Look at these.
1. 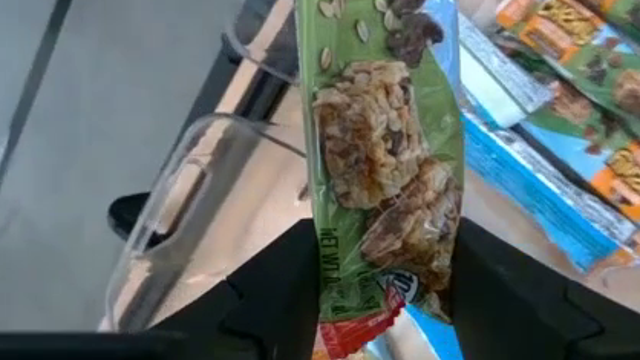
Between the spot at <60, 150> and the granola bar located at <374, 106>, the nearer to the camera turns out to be the granola bar located at <374, 106>.
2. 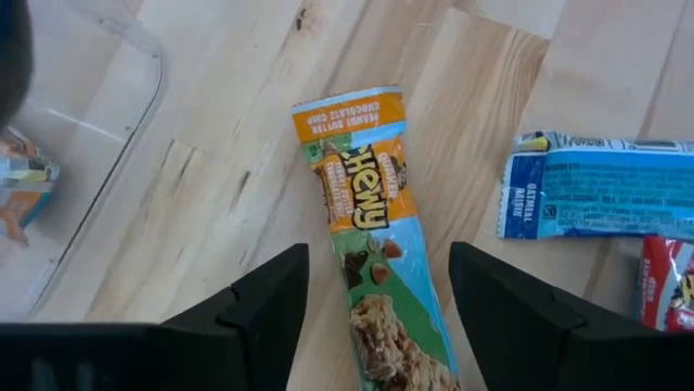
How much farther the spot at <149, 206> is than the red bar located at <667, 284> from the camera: 1.4 inches.
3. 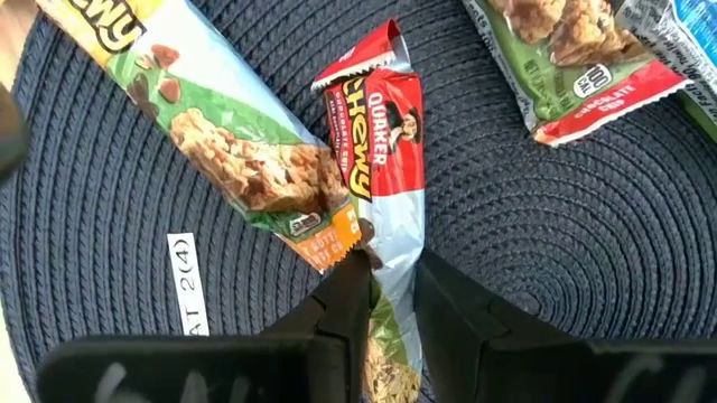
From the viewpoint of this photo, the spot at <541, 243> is 5.3 inches away.
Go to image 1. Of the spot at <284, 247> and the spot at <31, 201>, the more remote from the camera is the spot at <31, 201>.
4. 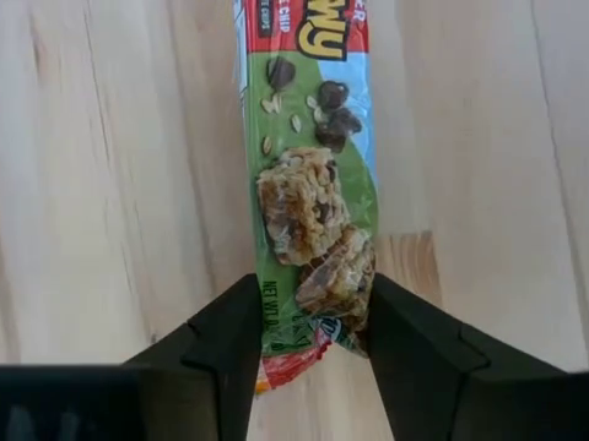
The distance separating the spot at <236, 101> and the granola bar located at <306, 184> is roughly 2.4 inches.
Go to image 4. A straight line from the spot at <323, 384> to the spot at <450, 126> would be 3.8 inches long.
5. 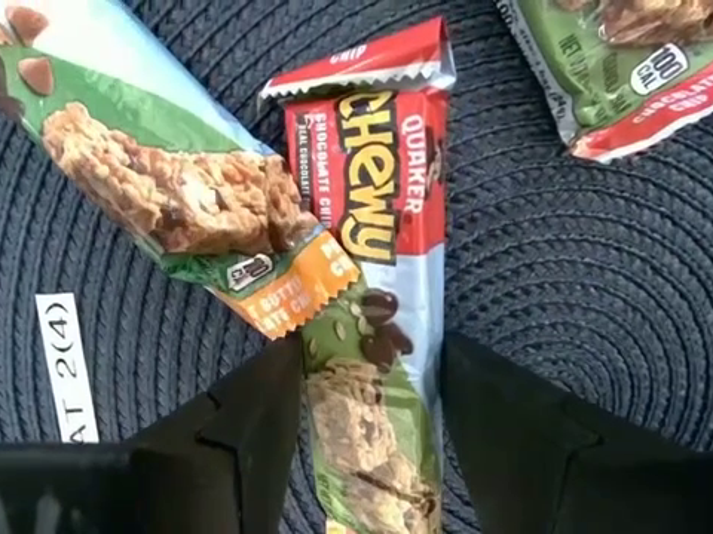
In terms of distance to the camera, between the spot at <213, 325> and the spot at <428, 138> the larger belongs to the spot at <213, 325>.
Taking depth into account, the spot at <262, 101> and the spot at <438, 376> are 2.8 inches apart.
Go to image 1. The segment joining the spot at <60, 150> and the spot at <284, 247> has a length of 82.5 inches.
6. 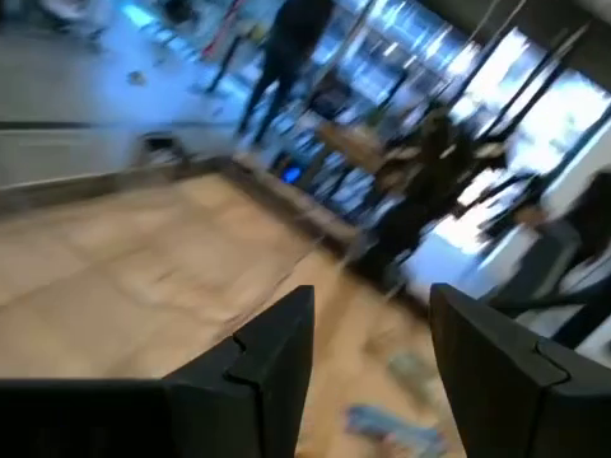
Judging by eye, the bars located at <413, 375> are 23.3 inches from the camera.
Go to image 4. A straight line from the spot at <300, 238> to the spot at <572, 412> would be 2.3 inches long.
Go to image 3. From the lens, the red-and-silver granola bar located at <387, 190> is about 3.7 inches away.
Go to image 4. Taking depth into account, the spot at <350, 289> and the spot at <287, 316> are 0.6 inches apart.
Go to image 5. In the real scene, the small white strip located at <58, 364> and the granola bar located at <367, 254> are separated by 3.3 inches, point to point.
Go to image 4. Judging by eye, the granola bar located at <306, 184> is 3.6 inches from the camera.
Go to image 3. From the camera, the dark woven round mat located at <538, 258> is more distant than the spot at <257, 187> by 1.2 inches.
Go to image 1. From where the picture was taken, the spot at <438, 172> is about 3.6 inches away.
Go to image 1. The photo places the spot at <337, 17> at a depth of 3.6 inches.
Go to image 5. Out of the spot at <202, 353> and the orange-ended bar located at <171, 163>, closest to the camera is the orange-ended bar located at <171, 163>.
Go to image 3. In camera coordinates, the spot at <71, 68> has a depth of 4.6 inches.
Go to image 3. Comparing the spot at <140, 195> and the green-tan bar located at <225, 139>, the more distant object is the spot at <140, 195>.
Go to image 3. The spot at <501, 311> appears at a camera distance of 2.6 inches.
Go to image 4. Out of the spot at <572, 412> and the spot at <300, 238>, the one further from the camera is the spot at <300, 238>.
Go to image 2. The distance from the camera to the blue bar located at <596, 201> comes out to 4.8 inches.
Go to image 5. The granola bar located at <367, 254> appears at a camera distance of 3.7 inches.
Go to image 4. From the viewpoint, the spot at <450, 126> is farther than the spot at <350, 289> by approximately 1.6 inches.
